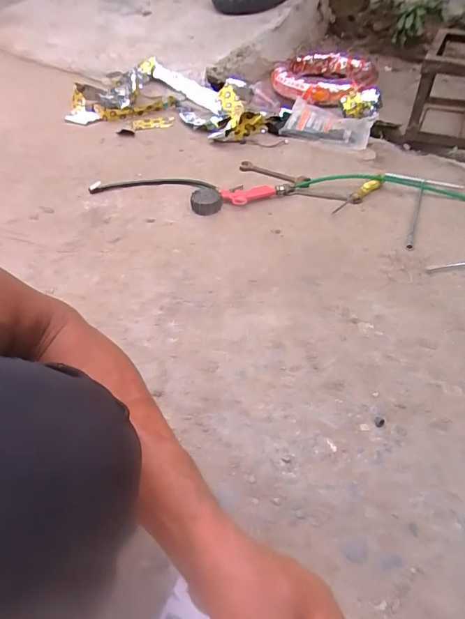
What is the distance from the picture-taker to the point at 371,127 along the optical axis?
1222mm

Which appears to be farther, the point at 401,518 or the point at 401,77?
the point at 401,77

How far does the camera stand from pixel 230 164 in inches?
46.86

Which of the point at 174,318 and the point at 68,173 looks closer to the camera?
the point at 174,318

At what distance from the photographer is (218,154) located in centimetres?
123.1

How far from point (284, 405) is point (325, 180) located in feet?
2.167

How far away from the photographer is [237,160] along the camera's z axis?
3.905 feet

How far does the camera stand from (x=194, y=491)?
0.308 m

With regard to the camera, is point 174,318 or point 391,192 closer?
point 174,318

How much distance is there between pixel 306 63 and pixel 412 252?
41.31 inches

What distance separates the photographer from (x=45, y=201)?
3.552 ft

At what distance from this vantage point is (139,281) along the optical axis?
0.842 m

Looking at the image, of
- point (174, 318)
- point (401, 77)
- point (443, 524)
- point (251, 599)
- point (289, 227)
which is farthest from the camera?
point (401, 77)

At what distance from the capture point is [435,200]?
100.5cm

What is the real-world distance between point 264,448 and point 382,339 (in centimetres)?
29.1

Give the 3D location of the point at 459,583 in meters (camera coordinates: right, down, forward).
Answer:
(0.257, 0.312, 0.471)

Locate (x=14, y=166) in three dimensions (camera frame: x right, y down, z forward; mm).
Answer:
(-633, -416, 1205)

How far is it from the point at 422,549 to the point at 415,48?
1.774 metres

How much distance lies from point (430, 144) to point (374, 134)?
0.162 m

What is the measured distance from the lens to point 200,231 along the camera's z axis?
96.7 centimetres

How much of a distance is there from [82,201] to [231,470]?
2.644ft

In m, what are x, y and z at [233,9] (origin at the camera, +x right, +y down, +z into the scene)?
(0.004, -1.239, 1.712)

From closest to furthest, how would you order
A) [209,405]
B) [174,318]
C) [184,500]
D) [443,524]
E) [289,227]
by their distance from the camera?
[184,500]
[443,524]
[209,405]
[174,318]
[289,227]
